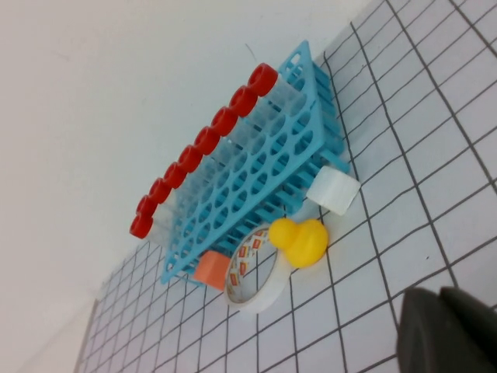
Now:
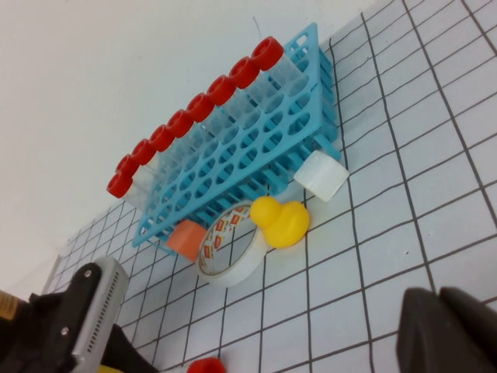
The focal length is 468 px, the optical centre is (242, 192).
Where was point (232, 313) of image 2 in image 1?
[265, 338]
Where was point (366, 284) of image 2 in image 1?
[392, 294]
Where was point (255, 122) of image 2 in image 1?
[261, 146]
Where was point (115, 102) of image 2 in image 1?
[127, 145]
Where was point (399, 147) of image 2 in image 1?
[405, 151]
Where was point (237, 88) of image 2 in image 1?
[239, 117]
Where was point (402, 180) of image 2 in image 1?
[413, 184]
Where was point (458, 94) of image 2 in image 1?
[455, 90]
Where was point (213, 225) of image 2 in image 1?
[235, 253]
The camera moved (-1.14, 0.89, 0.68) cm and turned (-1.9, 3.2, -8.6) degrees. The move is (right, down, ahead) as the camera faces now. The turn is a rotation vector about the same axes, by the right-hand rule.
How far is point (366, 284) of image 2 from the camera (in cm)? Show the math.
In image 1: (392, 294)
Lens distortion: small
Without the rotation = (392, 294) rotated by (1.9, -3.2, 8.6) degrees = (347, 295)
Shift in x = 347 − 366 = -19 px
Pixels from centre = 347 − 242 = 105 px
Depth = (focal length × move right − pixels from centre × move ahead) / shift = (468 × (-1.14) − 105 × 0.68) / (-19) = (-533.52 − 71.4) / (-19) = -604.92 / (-19) = 31.8 cm
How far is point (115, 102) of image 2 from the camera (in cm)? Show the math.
In image 1: (127, 145)
Lens distortion: small
Without the rotation = (127, 145) rotated by (1.9, -3.2, 8.6) degrees = (108, 109)
Shift in x = 108 − 115 = -7 px, too small to triangulate
Depth by eye ≈ 64.6 cm
